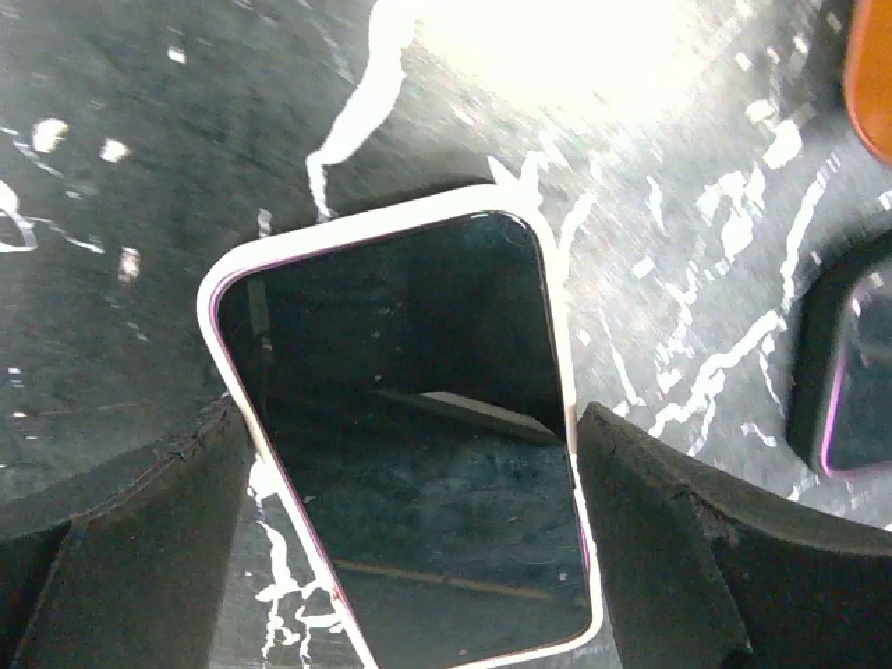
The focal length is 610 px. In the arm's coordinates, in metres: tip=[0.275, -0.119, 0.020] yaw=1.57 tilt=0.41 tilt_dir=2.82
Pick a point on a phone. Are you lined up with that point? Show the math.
Phone: pixel (383, 314)
Spot straight below the gripper: (414, 411)
Gap right in the picture ≈ -0.007 m
Gap up in the picture ≈ 0.028 m
Picture right, in the arm's axes = (cos(yaw), sin(yaw)) = (cos(1.57), sin(1.57)) = (0.001, 1.000)
Picture up, in the arm's axes = (-sin(yaw), cos(yaw)) = (-1.000, 0.001)
Move = gap right × picture right + gap up × picture up = -0.007 × (0.001, 1.000) + 0.028 × (-1.000, 0.001) = (-0.028, -0.007) m
Goal = tip + move = (0.275, -0.119) + (-0.028, -0.007) = (0.247, -0.126) m
Length of the move = √((-0.028)² + (-0.007)²) = 0.029 m
Lined up (within 0.02 m)? 0.029 ≥ 0.02, so no
